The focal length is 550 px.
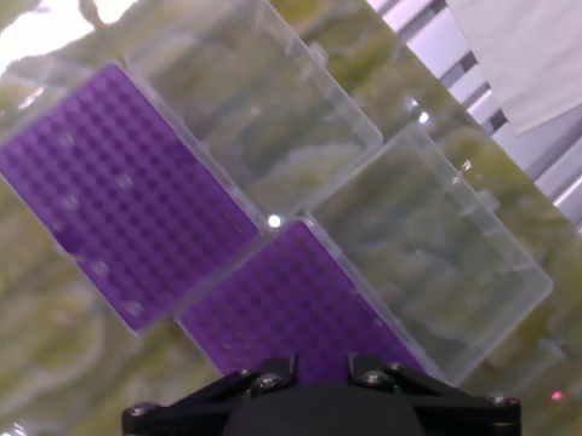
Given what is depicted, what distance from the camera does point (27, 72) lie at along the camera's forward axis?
329mm

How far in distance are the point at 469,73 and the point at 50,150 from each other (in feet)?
0.785

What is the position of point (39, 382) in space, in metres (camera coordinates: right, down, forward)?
(-0.139, 0.091, 0.318)

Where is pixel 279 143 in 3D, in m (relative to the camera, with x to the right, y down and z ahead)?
(-0.007, -0.044, 0.325)

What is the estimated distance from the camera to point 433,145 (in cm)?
32.4

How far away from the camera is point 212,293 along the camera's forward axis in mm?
277

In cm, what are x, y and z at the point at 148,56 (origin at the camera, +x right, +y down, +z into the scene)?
(-8.3, -9.5, 32.9)

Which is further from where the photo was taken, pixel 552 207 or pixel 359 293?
pixel 552 207

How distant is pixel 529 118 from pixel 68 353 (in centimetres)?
30.2

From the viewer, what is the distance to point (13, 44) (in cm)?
33.0

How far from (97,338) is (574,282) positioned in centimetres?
27.9

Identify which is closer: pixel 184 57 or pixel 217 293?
pixel 217 293

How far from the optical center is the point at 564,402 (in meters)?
0.312

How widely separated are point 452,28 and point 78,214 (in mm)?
240

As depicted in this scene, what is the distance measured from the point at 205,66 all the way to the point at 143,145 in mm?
75

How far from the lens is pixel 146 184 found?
0.919 ft

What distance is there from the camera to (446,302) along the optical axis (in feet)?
1.040

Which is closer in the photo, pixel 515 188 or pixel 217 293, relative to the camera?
pixel 217 293

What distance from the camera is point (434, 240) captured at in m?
0.320

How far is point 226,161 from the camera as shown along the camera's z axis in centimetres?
32.4

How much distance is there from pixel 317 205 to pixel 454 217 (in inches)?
3.23
